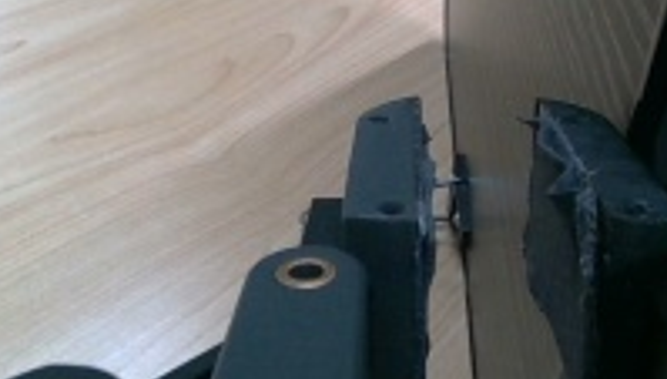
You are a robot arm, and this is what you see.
From where the picture was taken, the spot at pixel column 232, row 239 is about 30.4cm away.
Seen from the camera, the spot at pixel column 35, row 310 lies at a depth of 26.6cm.
Of the spot at pixel column 440, row 350 and the spot at pixel column 296, row 8, the one sitting further away is the spot at pixel column 296, row 8.
The z-distance from the camera to the spot at pixel column 611, row 142 is 9.1cm.
The straight-line distance between the spot at pixel column 253, row 256 and the spot at pixel column 296, row 8 is 17.2cm.
The range from the camera to the spot at pixel column 253, row 256 is 30.1cm.
The camera's distance to the spot at pixel column 621, row 256 comes out to 7.6cm.
